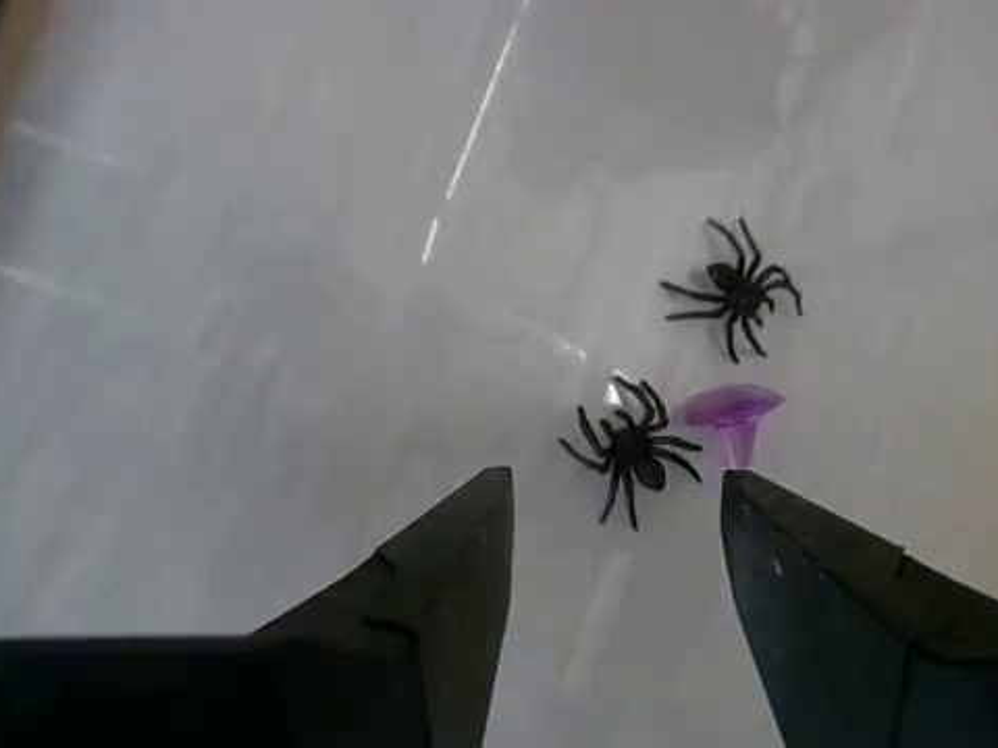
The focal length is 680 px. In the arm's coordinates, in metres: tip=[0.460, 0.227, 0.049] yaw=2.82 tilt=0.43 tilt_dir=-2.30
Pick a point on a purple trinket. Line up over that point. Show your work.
Purple trinket: at (734, 408)
Where the gripper would land: (570, 472)
Offset right in the image ≈ 0.040 m
Offset up in the image ≈ 0.014 m
Image right, in the arm's axes = (cos(yaw), sin(yaw)) = (cos(2.82), sin(2.82)) = (-0.949, 0.316)
Image up, in the arm's axes = (-sin(yaw), cos(yaw)) = (-0.316, -0.949)
Move = offset right × image right + offset up × image up = 0.040 × (-0.949, 0.316) + 0.014 × (-0.316, -0.949) = (-0.042, -0.001) m
Target = tip + move = (0.460, 0.227) + (-0.042, -0.001) = (0.418, 0.226) m
Distance to move = √((-0.042)² + (-0.001)²) = 0.042 m
Lined up to begin with (within 0.02 m)? 0.042 ≥ 0.02, so no
